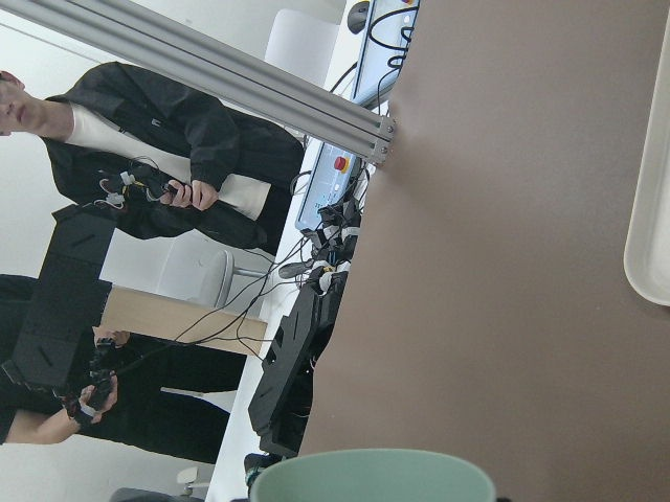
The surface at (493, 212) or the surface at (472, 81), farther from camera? surface at (472, 81)
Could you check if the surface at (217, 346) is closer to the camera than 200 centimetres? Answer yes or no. yes
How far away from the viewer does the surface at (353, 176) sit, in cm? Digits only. 101.6
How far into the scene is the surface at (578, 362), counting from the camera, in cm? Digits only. 35.8
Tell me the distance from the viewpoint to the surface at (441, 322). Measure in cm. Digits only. 50.9
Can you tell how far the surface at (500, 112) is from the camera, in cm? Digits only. 51.7
